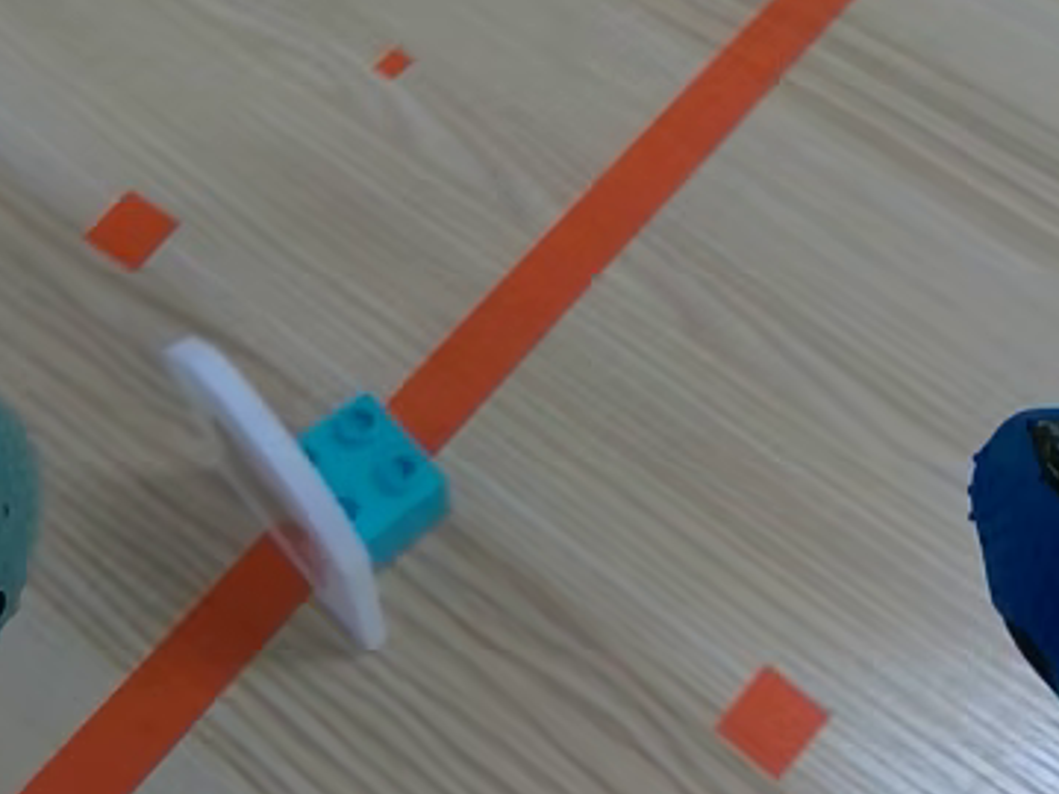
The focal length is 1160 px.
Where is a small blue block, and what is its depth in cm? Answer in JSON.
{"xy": [375, 483], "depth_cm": 26.8}
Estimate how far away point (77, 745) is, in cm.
26.3
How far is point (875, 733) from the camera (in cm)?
27.0
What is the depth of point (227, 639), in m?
0.27
